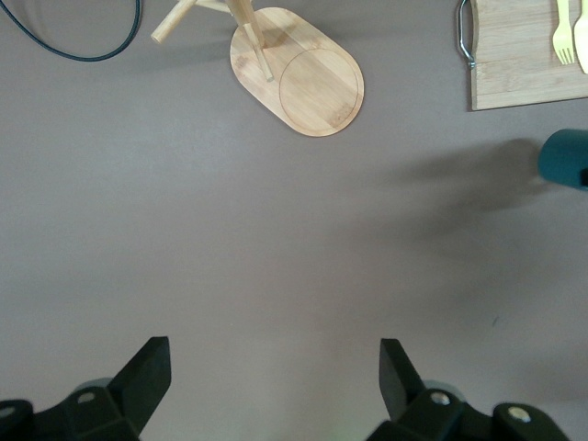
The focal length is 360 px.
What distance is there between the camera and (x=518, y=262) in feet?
1.957

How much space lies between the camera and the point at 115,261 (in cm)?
61.4

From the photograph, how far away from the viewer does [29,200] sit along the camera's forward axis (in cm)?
59.6

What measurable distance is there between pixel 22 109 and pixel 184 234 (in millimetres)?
323

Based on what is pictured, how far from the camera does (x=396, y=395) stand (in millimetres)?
124

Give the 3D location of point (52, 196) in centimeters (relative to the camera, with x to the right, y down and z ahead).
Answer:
(-41.1, -4.7, 59.4)

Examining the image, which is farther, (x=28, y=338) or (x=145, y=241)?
(x=28, y=338)

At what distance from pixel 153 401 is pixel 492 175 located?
589 mm

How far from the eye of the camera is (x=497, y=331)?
0.622 meters

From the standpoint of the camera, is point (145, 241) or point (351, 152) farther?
point (145, 241)

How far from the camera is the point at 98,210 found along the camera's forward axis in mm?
597

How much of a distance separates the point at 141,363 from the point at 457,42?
1.957 ft

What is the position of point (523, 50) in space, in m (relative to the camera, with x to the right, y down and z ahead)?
(0.331, -0.255, 0.516)

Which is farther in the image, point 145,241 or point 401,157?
point 145,241

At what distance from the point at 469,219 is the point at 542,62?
0.824ft

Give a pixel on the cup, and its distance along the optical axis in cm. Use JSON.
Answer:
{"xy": [563, 159], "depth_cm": 49.2}

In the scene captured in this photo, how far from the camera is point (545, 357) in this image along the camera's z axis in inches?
24.80

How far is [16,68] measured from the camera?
0.555m
